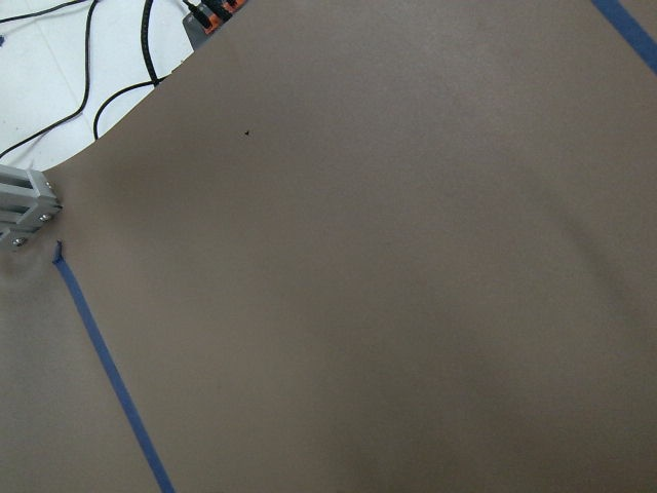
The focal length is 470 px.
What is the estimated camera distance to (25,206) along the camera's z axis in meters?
0.352

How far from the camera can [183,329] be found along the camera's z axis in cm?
33.8

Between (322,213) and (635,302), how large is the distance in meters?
0.184

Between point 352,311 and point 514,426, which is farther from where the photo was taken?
point 352,311

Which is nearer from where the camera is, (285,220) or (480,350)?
(480,350)

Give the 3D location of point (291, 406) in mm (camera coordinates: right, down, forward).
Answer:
(-25, 104, 307)

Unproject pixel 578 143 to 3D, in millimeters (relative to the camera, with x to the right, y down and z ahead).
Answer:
(138, -57, 264)

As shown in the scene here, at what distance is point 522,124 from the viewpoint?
0.274 m

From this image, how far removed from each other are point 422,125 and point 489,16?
0.244 feet

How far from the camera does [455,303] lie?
0.916 ft

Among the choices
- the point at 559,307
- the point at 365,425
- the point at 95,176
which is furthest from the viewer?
the point at 95,176

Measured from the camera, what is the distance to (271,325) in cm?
31.6

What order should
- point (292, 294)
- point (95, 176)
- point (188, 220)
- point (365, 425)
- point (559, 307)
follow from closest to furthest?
point (559, 307) < point (365, 425) < point (292, 294) < point (188, 220) < point (95, 176)

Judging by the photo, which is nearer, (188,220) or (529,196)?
(529,196)

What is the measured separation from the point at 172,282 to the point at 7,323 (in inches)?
6.53

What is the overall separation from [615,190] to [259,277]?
8.61 inches

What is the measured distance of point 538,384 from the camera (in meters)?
0.262

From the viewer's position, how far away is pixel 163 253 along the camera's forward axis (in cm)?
34.7

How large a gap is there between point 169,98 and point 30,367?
0.796 ft

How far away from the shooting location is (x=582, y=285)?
25.8cm

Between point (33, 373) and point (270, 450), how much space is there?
21.3 cm

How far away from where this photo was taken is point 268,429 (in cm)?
31.1

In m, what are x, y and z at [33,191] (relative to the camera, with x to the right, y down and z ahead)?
(-0.219, -0.039, 0.350)
